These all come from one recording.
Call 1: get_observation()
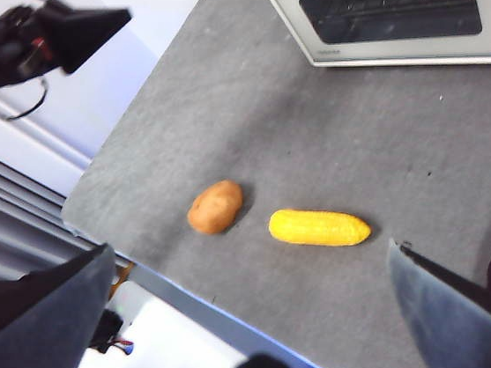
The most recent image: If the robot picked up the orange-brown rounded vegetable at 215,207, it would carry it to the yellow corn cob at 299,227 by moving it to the right in the frame.
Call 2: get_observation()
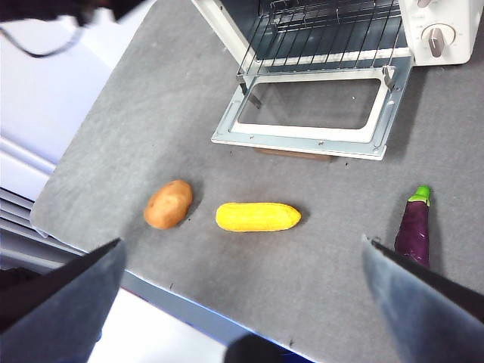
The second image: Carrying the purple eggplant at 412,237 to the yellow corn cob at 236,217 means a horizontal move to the left in the frame.
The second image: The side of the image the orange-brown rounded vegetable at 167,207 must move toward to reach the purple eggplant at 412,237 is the right.
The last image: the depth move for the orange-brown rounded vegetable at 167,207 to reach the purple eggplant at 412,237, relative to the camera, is closer
